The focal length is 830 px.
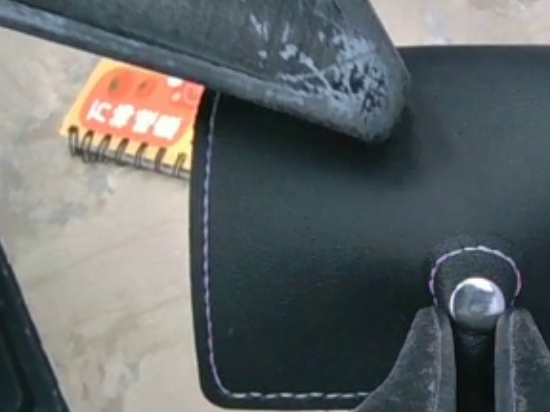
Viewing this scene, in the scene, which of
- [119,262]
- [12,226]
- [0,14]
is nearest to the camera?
[0,14]

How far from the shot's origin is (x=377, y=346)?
15.0 cm

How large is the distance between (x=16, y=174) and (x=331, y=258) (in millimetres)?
400

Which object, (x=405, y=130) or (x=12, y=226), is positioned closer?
(x=405, y=130)

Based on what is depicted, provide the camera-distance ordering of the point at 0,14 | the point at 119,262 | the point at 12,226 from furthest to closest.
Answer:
1. the point at 12,226
2. the point at 119,262
3. the point at 0,14

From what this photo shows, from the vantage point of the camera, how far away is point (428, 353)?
11.6 centimetres

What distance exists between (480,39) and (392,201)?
311 mm

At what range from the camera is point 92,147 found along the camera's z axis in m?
0.491

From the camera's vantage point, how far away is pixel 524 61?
14.3 cm

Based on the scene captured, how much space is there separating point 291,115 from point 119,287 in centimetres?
33.1

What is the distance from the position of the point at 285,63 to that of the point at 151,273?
1.069ft

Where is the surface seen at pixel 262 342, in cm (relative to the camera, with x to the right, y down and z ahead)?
(-0.2, 2.5, 15.7)

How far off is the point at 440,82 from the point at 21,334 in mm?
364

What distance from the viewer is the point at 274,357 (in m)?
0.156

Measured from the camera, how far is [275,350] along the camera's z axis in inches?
6.14

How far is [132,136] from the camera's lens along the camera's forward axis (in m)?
0.479

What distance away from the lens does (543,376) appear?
10.2 centimetres

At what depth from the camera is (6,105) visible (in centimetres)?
54.6

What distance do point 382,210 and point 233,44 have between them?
37mm

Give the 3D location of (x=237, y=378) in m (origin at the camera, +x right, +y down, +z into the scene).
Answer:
(-0.006, 0.032, 0.159)

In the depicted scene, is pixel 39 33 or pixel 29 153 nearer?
pixel 39 33

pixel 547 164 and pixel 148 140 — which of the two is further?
pixel 148 140

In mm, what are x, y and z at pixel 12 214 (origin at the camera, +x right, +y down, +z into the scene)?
(-140, 6, 507)
